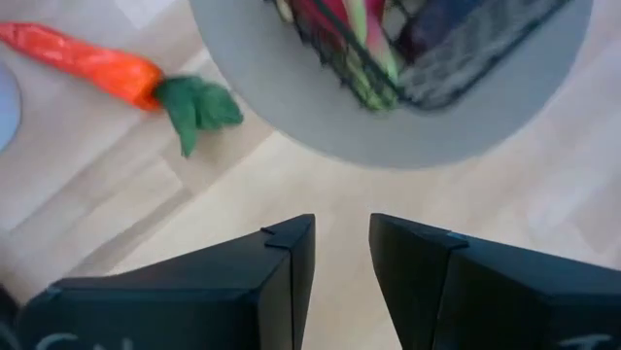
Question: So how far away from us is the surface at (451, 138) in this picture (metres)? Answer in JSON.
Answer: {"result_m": 0.287}

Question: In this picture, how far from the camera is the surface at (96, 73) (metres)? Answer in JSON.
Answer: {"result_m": 0.237}

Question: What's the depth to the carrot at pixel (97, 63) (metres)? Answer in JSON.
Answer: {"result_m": 0.236}

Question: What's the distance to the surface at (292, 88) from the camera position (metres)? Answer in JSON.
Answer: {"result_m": 0.277}

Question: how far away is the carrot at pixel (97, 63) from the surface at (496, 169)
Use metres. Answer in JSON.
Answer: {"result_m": 0.346}

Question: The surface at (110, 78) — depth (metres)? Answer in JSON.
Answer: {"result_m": 0.235}

